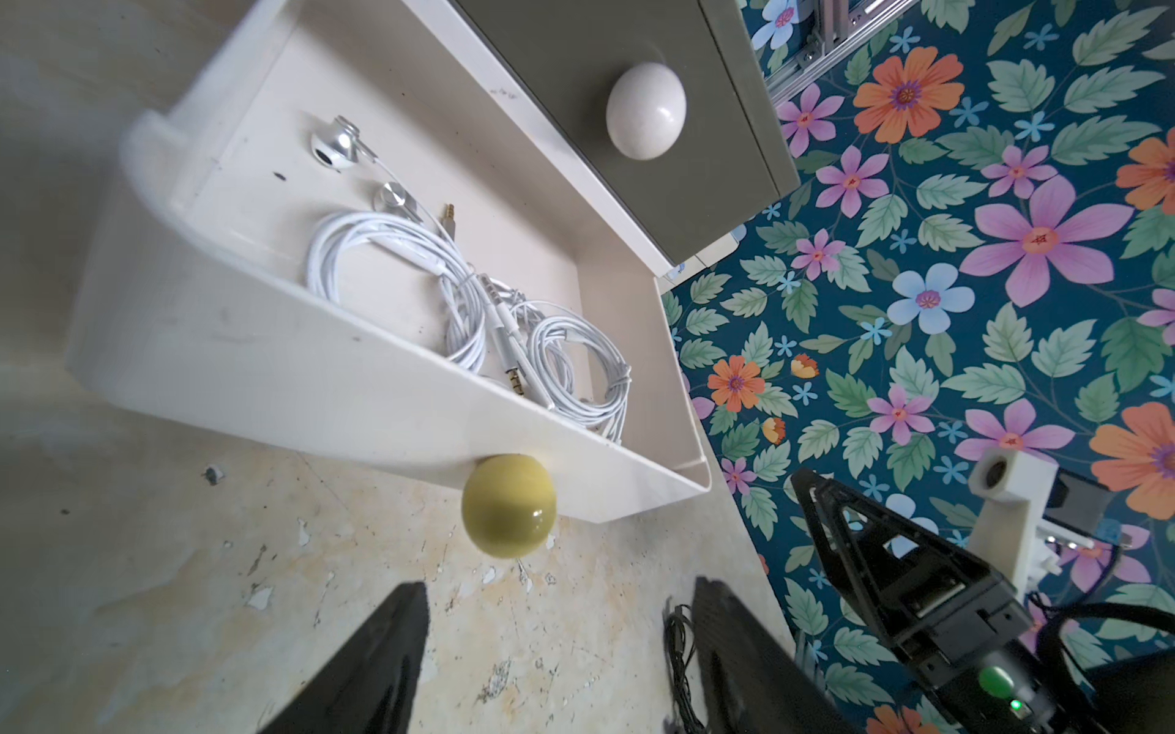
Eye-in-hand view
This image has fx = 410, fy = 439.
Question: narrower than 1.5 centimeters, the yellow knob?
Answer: no

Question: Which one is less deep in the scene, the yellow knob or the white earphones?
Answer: yellow knob

